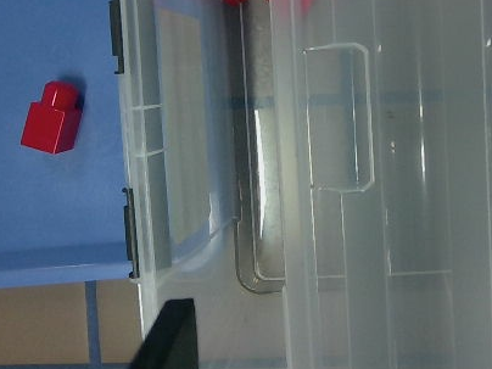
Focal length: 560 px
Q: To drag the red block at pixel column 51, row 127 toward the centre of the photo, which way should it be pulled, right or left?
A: Right.
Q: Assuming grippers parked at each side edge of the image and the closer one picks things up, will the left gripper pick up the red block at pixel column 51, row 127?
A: Yes.
